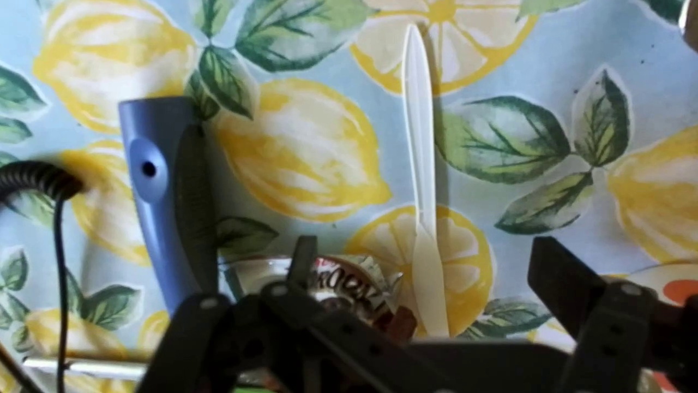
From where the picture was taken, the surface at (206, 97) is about 191 mm away.
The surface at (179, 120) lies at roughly 177 mm from the camera.
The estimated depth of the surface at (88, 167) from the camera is 218 mm.
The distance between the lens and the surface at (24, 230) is 242 mm.
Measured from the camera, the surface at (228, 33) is 179 mm away.
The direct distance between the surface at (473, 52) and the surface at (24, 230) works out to 271 mm.
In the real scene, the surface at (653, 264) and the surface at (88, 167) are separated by 280 mm, point to point.
